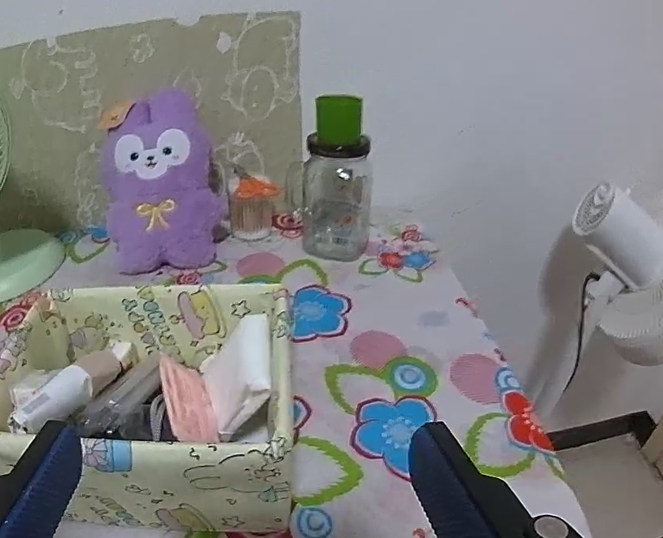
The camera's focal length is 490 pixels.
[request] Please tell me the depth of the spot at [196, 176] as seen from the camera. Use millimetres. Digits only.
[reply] 535
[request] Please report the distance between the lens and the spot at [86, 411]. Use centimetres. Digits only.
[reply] 27.0
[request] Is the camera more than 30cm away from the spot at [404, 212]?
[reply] yes
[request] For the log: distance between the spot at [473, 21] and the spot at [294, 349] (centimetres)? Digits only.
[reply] 49.4
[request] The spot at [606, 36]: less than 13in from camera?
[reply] no
